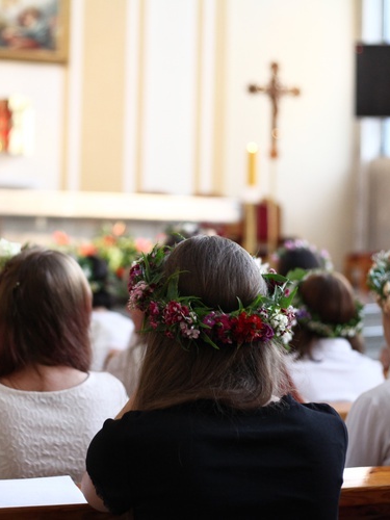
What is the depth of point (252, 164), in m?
7.488
